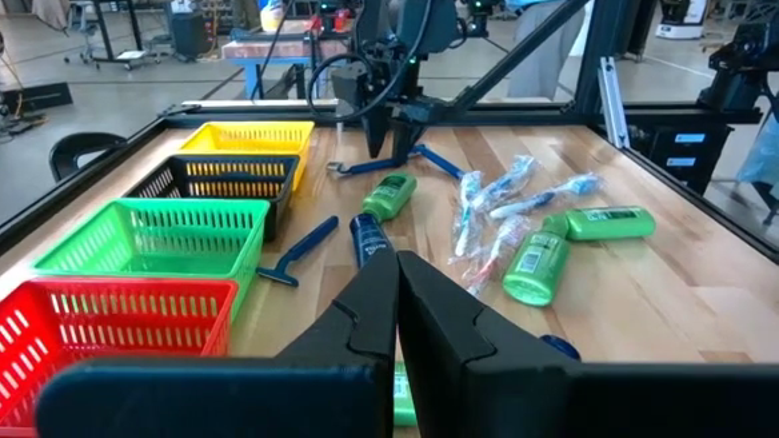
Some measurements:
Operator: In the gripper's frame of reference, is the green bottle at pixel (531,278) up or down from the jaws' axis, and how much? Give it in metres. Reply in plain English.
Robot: The gripper's vertical error to the green bottle at pixel (531,278), expressed in its own frame, is 0.115 meters down.
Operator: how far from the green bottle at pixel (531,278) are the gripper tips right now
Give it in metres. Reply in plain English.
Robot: The gap from the gripper tips to the green bottle at pixel (531,278) is around 0.262 meters.
